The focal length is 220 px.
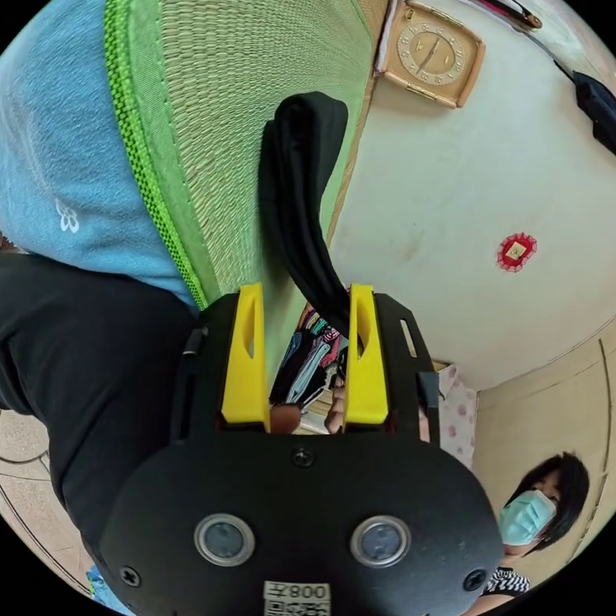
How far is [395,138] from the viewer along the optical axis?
77.9 centimetres

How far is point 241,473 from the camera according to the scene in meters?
0.04

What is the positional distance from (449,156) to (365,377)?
46.06 inches

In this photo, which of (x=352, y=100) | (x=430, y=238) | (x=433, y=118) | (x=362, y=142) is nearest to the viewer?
(x=352, y=100)

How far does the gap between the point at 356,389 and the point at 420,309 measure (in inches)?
71.45

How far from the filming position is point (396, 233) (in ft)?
3.97

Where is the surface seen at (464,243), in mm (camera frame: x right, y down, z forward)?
(923, -363, 1052)

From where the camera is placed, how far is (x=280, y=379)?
107.0cm

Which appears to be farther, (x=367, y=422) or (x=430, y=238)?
(x=430, y=238)

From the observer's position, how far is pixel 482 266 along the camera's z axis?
1095 mm

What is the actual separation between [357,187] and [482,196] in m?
0.68

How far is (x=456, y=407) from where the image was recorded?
69.76 inches

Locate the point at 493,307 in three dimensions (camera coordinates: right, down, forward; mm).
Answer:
(1389, 18, 1280)

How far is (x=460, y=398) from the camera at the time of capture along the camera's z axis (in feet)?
6.05

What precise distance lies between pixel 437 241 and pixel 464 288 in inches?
17.70

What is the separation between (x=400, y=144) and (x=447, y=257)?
2.421 ft

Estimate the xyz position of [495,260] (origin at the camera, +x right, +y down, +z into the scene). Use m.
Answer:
(1.154, -0.269, 1.023)

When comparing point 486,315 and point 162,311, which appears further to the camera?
point 486,315

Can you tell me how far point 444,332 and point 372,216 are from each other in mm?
1287

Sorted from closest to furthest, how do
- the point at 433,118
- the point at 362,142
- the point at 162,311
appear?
the point at 162,311
the point at 433,118
the point at 362,142

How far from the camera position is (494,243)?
945 mm

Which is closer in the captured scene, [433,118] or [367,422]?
[367,422]

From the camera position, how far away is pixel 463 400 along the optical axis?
181.6 cm
